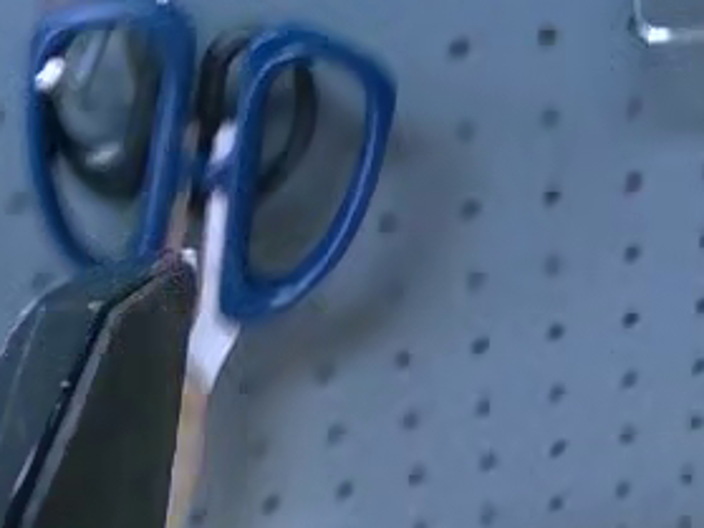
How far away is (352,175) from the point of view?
0.266 m

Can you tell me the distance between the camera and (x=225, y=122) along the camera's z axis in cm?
24.4

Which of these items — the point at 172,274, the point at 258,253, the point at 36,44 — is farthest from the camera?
the point at 258,253

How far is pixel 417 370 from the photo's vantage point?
306 millimetres

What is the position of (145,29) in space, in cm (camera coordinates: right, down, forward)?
(-4.9, -5.6, 23.5)

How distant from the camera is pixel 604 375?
1.045 ft

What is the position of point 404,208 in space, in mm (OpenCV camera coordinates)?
(15, -15, 275)

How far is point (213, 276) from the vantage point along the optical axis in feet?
0.822

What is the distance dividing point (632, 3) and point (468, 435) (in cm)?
14.7

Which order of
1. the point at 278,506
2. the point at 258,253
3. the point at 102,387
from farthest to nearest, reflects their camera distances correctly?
the point at 278,506, the point at 258,253, the point at 102,387

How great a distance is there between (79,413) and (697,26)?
0.749ft

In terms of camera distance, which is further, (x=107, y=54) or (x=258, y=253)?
(x=258, y=253)

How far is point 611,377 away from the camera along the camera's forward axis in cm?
32.0

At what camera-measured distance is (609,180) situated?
280 millimetres

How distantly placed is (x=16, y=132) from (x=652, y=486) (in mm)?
240

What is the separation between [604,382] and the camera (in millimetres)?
321

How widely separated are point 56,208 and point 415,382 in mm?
120

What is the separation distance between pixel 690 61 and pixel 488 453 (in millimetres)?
142

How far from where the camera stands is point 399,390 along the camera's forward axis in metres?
0.310

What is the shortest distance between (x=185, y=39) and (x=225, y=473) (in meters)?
0.144

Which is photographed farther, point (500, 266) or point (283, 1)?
point (500, 266)

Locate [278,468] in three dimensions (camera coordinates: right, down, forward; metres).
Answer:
(-0.023, 0.064, 0.320)

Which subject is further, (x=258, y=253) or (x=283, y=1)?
(x=258, y=253)
